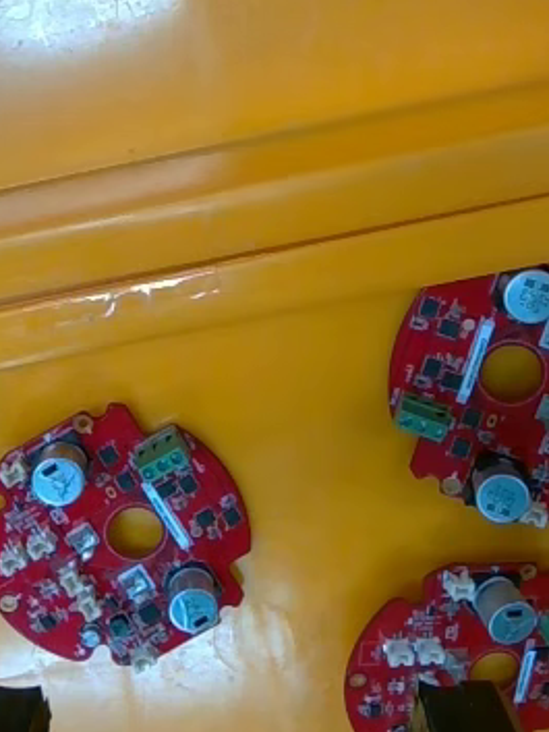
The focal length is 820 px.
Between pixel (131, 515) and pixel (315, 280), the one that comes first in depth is pixel (315, 280).
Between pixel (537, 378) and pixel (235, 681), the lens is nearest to pixel (537, 378).
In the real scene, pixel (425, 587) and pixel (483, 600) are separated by 0.02 m, point to point.
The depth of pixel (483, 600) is 0.27 m.
